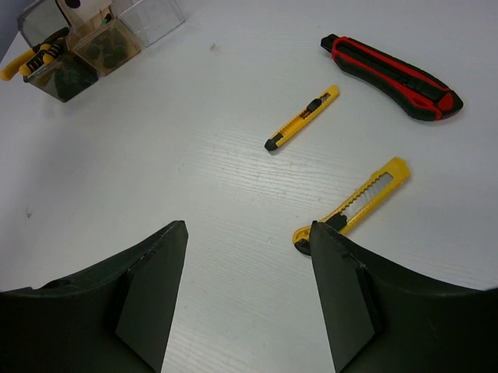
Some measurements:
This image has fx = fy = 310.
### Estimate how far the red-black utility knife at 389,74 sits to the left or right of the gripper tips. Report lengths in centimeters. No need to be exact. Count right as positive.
+14

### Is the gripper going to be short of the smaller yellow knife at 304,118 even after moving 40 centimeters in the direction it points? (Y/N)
N

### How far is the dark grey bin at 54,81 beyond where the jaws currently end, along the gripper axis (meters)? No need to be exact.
0.33

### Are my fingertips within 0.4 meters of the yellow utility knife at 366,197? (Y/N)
Y

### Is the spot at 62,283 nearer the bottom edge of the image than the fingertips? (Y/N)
Y

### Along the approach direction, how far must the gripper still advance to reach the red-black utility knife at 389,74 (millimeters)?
201

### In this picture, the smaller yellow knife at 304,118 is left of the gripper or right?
right

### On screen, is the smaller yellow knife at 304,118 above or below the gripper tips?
above

